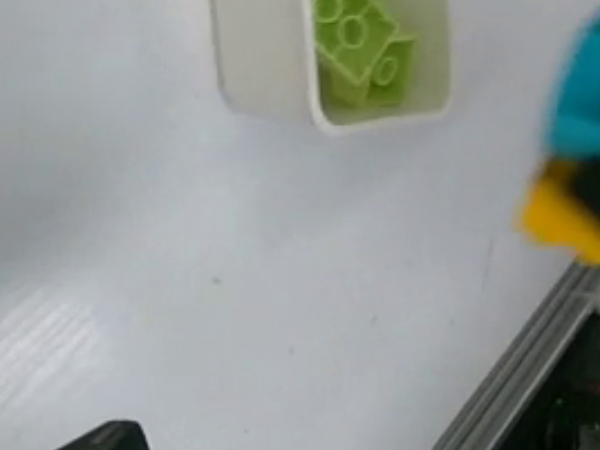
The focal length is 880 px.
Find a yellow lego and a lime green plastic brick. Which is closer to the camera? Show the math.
Yellow lego: at (554, 218), depth: about 26.6 cm
Lime green plastic brick: at (357, 27), depth: about 37.4 cm
Compare the depths: 26.6 < 37.4
Closer to the camera: yellow lego
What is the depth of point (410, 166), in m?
0.50
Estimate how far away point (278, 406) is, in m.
0.44
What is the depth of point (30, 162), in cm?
32.0
